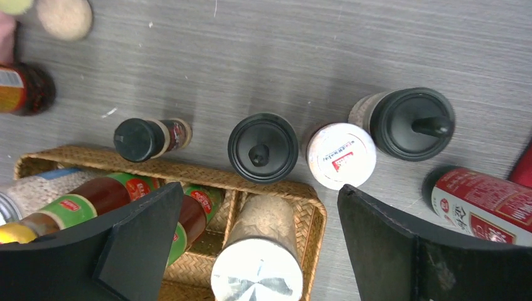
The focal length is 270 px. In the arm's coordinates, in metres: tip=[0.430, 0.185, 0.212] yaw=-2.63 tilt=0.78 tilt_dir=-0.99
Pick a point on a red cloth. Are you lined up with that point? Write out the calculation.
Red cloth: at (521, 172)
Where the gripper would land if lowered straight down: (265, 165)
Error right in the picture ≈ 0.293 m
Error up in the picture ≈ -0.020 m
Picture right, in the arm's axes = (cos(yaw), sin(yaw)) = (cos(-2.63), sin(-2.63)) = (-0.872, -0.490)
Picture up, in the arm's axes = (-sin(yaw), cos(yaw)) = (0.490, -0.872)
Move = error right × picture right + error up × picture up = 0.293 × (-0.872, -0.490) + (-0.020) × (0.490, -0.872) = (-0.265, -0.126) m
Target = tip + move = (0.430, 0.185) + (-0.265, -0.126) = (0.165, 0.059) m
Distance to move = √((-0.265)² + (-0.126)²) = 0.293 m
Lined up (within 0.02 m)? 0.293 ≥ 0.02, so no
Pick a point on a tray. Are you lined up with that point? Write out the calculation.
Tray: at (185, 286)
Where the gripper would land if lowered straight down: (265, 165)
Error right in the picture ≈ -0.118 m
Error up in the picture ≈ -0.185 m
Picture right, in the arm's axes = (cos(yaw), sin(yaw)) = (cos(-2.63), sin(-2.63)) = (-0.872, -0.490)
Picture up, in the arm's axes = (-sin(yaw), cos(yaw)) = (0.490, -0.872)
Move = error right × picture right + error up × picture up = -0.118 × (-0.872, -0.490) + (-0.185) × (0.490, -0.872) = (0.012, 0.219) m
Target = tip + move = (0.430, 0.185) + (0.012, 0.219) = (0.442, 0.404) m
Distance to move = √(0.012² + 0.219²) = 0.219 m
Lined up (within 0.02 m)? 0.219 ≥ 0.02, so no
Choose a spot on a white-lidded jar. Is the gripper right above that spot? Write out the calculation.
White-lidded jar: at (340, 147)
Where the gripper would land if lowered straight down: (265, 165)
Error right in the picture ≈ 0.066 m
Error up in the picture ≈ 0.015 m
Picture right, in the arm's axes = (cos(yaw), sin(yaw)) = (cos(-2.63), sin(-2.63)) = (-0.872, -0.490)
Picture up, in the arm's axes = (-sin(yaw), cos(yaw)) = (0.490, -0.872)
Move = error right × picture right + error up × picture up = 0.066 × (-0.872, -0.490) + 0.015 × (0.490, -0.872) = (-0.050, -0.045) m
Target = tip + move = (0.430, 0.185) + (-0.050, -0.045) = (0.380, 0.140) m
Distance to move = √((-0.050)² + (-0.045)²) = 0.067 m
Lined up (within 0.02 m)? 0.067 ≥ 0.02, so no
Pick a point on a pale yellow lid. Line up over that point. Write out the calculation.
Pale yellow lid: at (15, 232)
Where the gripper would land if lowered straight down: (265, 165)
Error right in the picture ≈ -0.158 m
Error up in the picture ≈ -0.035 m
Picture right, in the arm's axes = (cos(yaw), sin(yaw)) = (cos(-2.63), sin(-2.63)) = (-0.872, -0.490)
Picture up, in the arm's axes = (-sin(yaw), cos(yaw)) = (0.490, -0.872)
Move = error right × picture right + error up × picture up = -0.158 × (-0.872, -0.490) + (-0.035) × (0.490, -0.872) = (0.121, 0.108) m
Target = tip + move = (0.430, 0.185) + (0.121, 0.108) = (0.551, 0.293) m
Distance to move = √(0.121² + 0.108²) = 0.162 m
Lined up before the move (within 0.02 m)? 0.162 ≥ 0.02, so no
